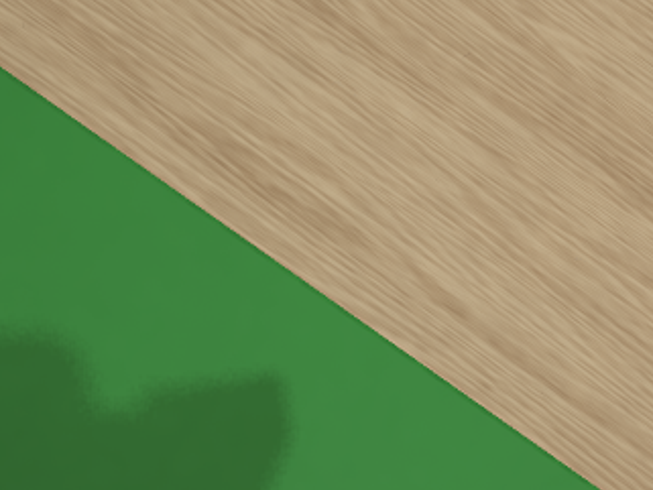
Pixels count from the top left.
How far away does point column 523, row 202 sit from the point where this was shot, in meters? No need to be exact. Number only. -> 1.14
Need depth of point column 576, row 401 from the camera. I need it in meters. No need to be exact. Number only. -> 1.10
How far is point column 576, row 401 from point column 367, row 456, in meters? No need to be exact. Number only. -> 0.88
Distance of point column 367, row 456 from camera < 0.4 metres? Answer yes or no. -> Yes.
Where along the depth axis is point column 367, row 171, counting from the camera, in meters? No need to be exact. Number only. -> 1.12
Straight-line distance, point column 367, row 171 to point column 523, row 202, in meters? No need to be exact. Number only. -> 0.18
